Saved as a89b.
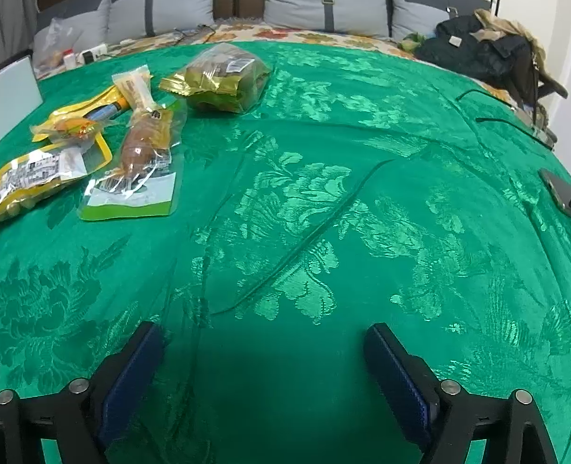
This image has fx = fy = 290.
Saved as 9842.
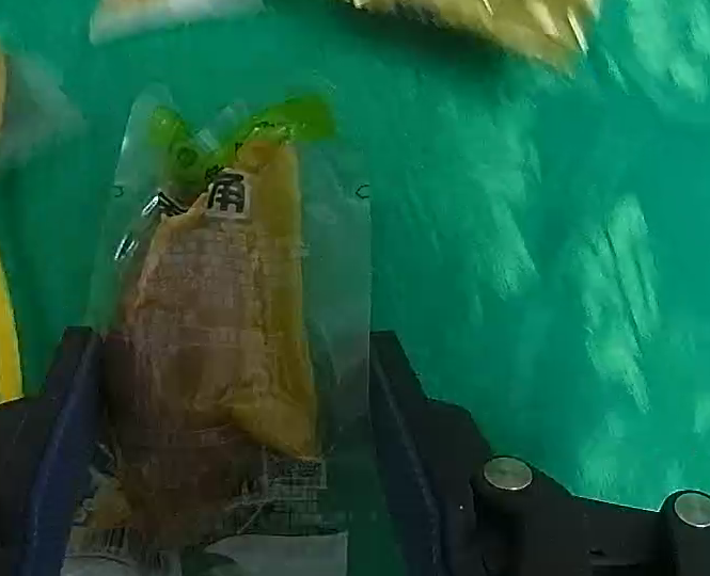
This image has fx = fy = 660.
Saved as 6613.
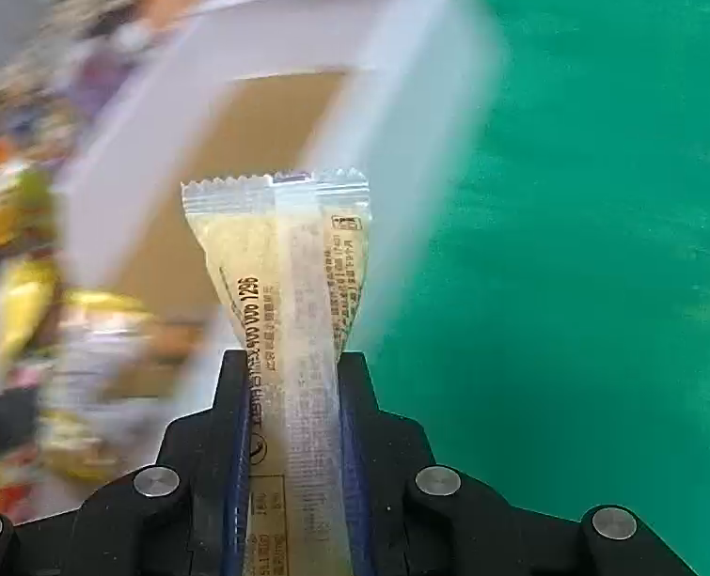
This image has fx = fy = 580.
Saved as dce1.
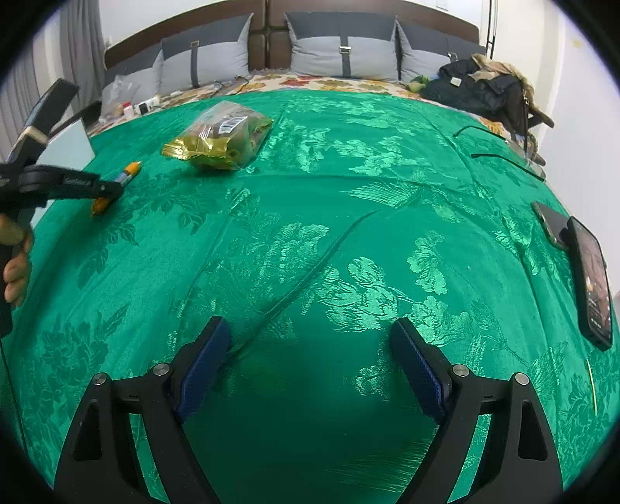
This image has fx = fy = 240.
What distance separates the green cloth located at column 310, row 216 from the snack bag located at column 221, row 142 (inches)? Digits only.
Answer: 3.9
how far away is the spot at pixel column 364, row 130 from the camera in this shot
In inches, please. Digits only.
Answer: 11.0
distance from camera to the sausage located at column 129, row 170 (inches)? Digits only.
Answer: 8.7
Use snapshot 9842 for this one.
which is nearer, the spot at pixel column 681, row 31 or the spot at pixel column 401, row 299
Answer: spot at pixel column 401, row 299
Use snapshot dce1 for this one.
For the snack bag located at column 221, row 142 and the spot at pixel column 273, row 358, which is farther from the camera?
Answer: snack bag located at column 221, row 142
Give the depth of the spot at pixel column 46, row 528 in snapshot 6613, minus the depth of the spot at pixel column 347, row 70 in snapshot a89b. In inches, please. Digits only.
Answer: -11.7
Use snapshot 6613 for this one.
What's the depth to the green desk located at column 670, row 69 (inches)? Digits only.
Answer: 13.7
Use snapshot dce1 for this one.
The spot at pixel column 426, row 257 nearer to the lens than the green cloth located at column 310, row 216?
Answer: Yes
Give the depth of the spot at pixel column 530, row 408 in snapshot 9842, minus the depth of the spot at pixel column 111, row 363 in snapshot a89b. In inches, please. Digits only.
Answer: 2.3
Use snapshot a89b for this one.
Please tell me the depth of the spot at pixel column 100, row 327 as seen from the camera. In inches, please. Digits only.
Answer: 4.3
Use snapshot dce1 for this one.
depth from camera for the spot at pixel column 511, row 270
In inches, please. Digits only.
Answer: 5.3
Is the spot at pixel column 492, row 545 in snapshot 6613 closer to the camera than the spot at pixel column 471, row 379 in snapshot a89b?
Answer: Yes
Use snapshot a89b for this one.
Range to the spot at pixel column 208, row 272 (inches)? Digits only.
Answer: 5.3
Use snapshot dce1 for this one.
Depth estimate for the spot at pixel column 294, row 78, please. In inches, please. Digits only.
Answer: 35.0
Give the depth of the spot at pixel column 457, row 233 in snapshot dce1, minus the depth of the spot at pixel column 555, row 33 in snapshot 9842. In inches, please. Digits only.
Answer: 1.8
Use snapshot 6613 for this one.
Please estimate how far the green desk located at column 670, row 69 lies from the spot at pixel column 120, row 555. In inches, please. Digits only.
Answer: 16.7
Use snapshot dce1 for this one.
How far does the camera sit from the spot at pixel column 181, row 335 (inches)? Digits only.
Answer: 4.6
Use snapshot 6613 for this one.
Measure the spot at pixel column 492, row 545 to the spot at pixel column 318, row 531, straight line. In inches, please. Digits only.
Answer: 1.6
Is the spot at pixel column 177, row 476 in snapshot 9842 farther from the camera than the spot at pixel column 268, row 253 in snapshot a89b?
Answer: No
